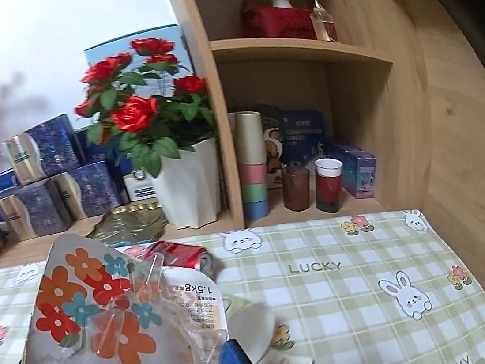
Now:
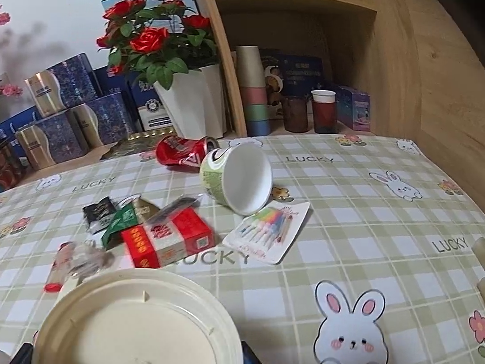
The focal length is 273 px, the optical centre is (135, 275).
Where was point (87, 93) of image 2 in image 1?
[68, 161]
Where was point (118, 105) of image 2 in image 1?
[102, 176]
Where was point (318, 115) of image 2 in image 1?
[321, 187]
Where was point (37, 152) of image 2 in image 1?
[17, 223]
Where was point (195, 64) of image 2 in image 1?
[187, 137]
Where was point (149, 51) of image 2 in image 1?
[134, 131]
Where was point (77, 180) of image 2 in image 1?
hidden
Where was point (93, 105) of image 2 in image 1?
[75, 175]
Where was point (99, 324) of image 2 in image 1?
out of view
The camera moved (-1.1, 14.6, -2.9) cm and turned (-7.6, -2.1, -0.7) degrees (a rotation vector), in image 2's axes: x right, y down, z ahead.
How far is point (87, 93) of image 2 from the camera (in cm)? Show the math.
Match in image 1: (68, 161)
Lens distortion: too large to triangulate
Estimated depth ~ 69.6 cm
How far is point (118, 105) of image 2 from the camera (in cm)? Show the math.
Match in image 1: (102, 176)
Lens distortion: too large to triangulate
Estimated depth ~ 71.9 cm
